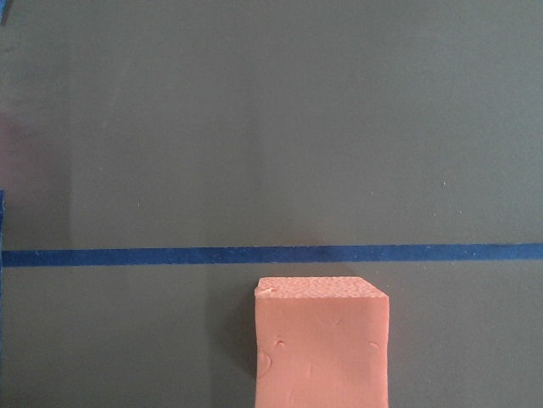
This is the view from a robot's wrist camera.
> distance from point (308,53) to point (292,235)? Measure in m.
roughly 0.111 m
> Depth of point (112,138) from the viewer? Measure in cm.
23.9 cm, roughly.
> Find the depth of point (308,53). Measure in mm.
Its depth is about 241 mm.
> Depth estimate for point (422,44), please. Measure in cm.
The depth is 24.1 cm.
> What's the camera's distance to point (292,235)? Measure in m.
Its depth is about 0.235 m.
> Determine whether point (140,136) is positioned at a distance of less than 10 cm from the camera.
no
